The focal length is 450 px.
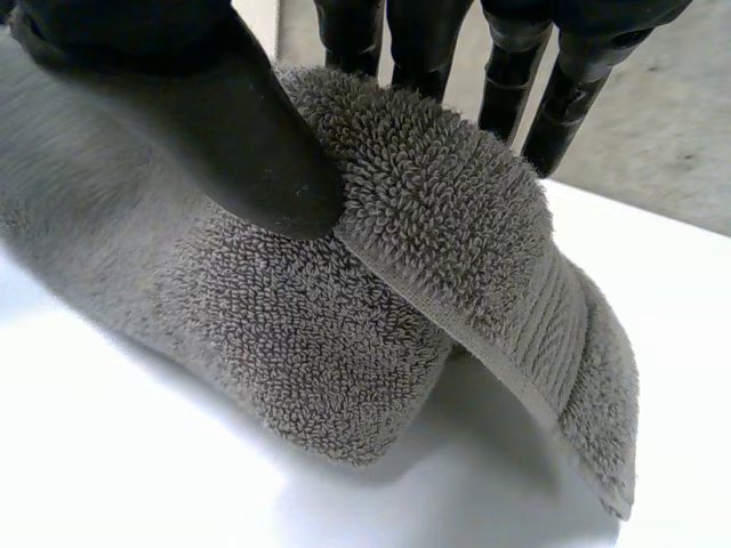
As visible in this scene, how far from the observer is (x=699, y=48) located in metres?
0.521

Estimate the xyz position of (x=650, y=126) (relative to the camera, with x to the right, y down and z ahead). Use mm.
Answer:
(371, -185, 573)

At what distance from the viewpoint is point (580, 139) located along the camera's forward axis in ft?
2.067

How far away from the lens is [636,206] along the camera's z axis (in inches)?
23.93

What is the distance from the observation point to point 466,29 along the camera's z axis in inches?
27.15

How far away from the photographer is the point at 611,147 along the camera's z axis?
60.9cm

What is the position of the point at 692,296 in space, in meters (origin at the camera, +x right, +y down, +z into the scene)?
(0.316, 0.025, 0.426)

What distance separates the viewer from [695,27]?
0.519 metres

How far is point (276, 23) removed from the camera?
924 millimetres

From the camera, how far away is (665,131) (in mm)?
565

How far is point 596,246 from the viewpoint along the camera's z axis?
495mm

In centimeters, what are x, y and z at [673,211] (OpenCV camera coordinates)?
(40.8, -7.7, 58.3)
